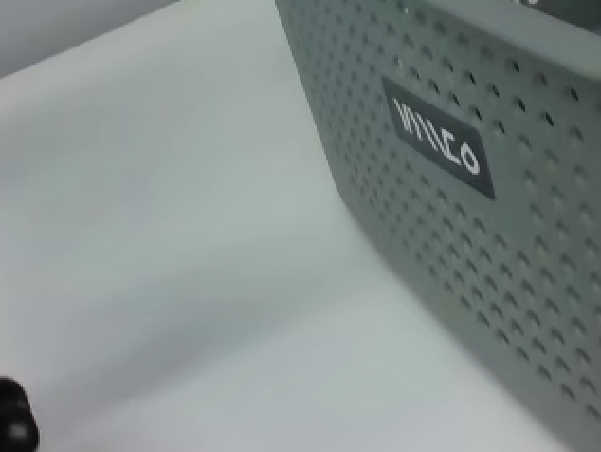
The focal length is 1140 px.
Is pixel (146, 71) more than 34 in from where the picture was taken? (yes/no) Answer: no
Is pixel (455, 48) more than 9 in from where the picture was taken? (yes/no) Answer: yes
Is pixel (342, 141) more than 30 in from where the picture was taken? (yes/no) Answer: no
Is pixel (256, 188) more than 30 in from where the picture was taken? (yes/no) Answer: no
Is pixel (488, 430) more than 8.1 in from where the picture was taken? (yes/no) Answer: yes
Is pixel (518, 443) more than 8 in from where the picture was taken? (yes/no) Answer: yes
